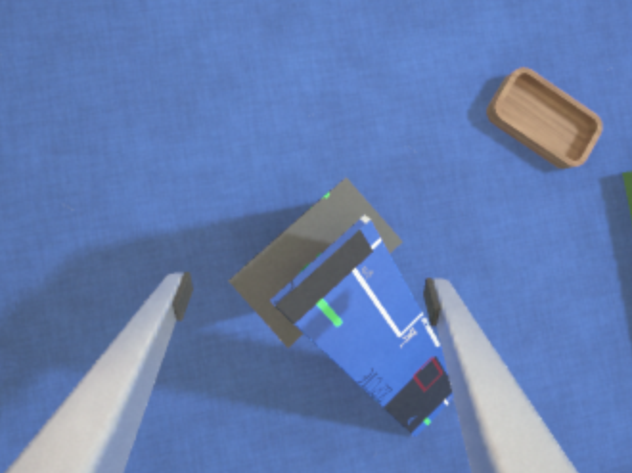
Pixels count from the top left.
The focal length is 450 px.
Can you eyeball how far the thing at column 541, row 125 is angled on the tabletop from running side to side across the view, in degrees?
Approximately 33 degrees.
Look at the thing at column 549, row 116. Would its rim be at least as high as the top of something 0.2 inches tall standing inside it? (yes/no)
Yes.
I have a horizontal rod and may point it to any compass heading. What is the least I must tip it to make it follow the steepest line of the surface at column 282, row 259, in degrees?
Approximately 0 degrees.
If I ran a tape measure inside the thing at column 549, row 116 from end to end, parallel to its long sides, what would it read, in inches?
Approximately 2.4 inches.
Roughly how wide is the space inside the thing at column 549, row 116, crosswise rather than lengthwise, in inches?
Approximately 1.3 inches.
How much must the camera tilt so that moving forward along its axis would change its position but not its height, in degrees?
Approximately 84 degrees.
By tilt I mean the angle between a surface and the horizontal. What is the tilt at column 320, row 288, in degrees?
Approximately 45 degrees.
